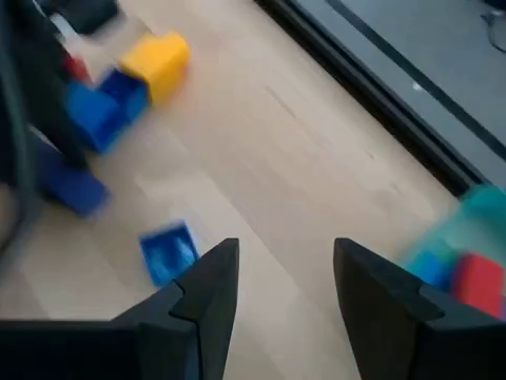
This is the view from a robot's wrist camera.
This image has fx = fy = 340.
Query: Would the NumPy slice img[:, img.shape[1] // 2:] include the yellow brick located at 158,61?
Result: no
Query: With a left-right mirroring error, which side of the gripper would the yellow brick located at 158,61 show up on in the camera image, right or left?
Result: right
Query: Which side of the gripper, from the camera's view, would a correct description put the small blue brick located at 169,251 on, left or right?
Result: left
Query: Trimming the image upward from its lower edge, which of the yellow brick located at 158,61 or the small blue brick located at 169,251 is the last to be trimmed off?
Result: the yellow brick
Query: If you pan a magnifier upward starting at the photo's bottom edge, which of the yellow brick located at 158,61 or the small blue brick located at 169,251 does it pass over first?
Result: the small blue brick
